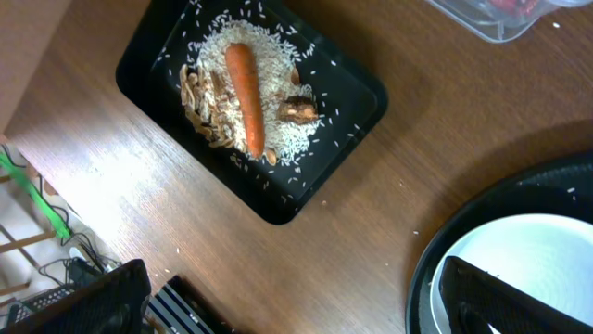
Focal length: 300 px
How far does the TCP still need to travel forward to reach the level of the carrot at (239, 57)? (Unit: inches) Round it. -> around 10 inches
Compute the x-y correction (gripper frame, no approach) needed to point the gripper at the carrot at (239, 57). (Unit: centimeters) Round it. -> left by 6 centimeters / up by 4 centimeters
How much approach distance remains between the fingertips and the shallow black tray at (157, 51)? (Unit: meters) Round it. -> around 0.32 meters
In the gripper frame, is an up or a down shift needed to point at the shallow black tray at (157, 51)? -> up
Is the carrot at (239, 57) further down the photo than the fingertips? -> no
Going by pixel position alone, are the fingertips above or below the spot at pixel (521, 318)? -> above
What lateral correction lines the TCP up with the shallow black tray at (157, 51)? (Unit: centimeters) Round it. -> left by 17 centimeters
